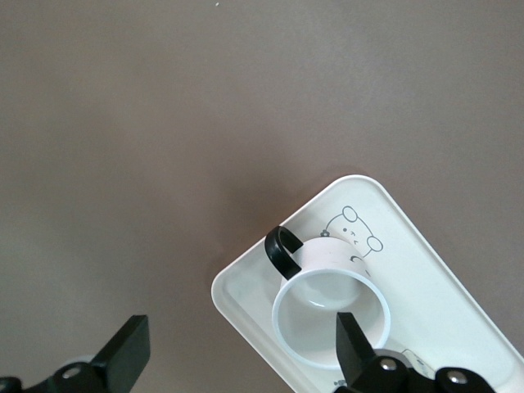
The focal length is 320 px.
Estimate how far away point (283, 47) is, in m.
0.292
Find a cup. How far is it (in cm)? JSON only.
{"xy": [326, 282], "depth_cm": 33.7}
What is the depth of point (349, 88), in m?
0.293
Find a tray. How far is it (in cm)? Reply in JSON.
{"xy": [440, 327], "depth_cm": 33.6}
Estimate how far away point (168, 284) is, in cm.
36.6
